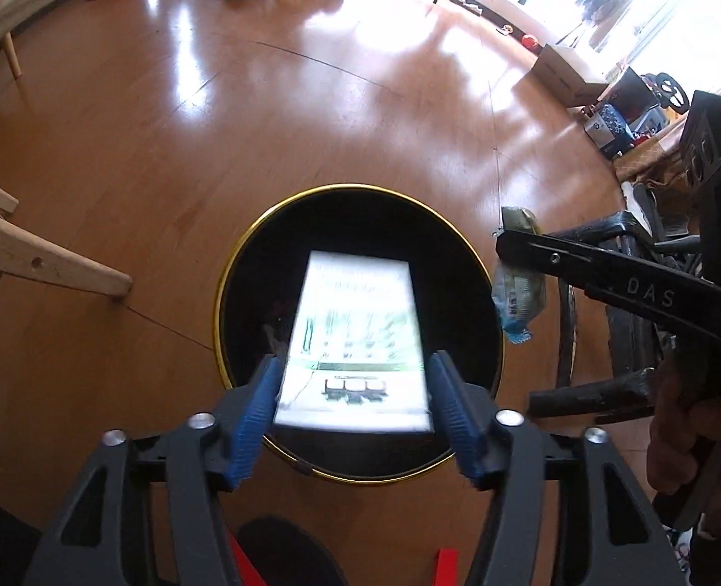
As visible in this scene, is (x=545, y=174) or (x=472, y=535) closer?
(x=472, y=535)

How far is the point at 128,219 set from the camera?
1.378 feet

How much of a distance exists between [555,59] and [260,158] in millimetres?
1984

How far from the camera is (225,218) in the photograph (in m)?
0.48

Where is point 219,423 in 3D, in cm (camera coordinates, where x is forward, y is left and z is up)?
(7.2, 3.7, -3.5)

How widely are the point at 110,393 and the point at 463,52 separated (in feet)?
5.78

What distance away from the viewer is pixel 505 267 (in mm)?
165

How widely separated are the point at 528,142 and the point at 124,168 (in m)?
1.26

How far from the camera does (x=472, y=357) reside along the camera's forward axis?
0.30m

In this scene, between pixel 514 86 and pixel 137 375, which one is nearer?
pixel 137 375

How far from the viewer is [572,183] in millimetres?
1017

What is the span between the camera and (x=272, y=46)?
68.8cm

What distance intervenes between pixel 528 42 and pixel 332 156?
105.18 inches

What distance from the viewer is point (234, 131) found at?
21.52 inches

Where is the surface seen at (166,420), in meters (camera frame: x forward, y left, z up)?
(0.359, 0.273, -0.185)

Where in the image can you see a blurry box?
(356, 337)

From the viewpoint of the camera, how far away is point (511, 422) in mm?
70

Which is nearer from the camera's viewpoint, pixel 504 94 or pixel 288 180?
pixel 288 180
